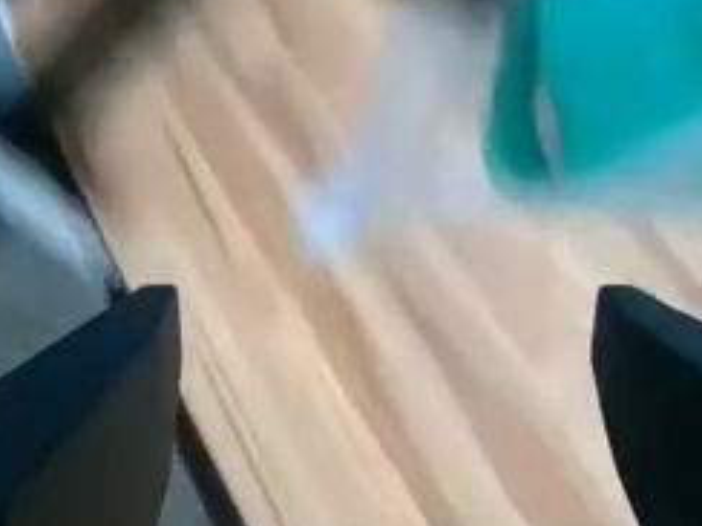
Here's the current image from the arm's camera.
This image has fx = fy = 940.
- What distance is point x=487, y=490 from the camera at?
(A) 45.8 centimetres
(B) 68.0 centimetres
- A
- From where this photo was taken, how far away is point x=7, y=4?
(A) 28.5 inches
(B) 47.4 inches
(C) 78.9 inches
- A
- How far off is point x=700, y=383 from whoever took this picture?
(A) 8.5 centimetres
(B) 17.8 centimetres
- A
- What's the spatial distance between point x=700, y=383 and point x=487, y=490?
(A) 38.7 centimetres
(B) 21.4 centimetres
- A
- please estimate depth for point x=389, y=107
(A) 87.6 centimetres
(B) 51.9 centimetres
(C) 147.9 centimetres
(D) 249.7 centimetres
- B
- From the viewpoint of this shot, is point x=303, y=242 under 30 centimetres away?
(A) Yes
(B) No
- B
